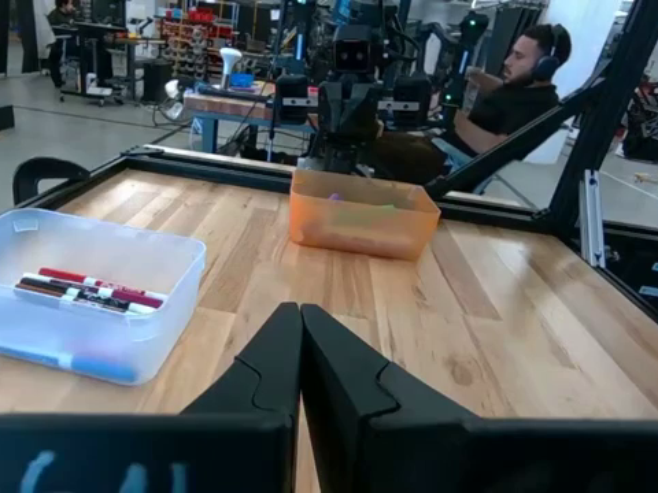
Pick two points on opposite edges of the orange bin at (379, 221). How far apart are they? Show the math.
Actual size ~ 17.8 cm
Opposite edges: (291, 205), (436, 225)
Size in the image = sqrt((436 - 291)**2 + (225 - 205)**2) = 146 px
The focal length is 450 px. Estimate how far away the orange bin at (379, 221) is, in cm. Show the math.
Distance = focal length * actual size / size in the image = 450 * 17.8 / 146 = 54.9 cm
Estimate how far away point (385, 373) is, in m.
0.071
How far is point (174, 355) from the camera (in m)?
0.351
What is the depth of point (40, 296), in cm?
28.6
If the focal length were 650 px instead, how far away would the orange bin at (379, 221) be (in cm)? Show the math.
Distance = focal length * actual size / size in the image = 650 * 17.8 / 146 = 79.2 cm
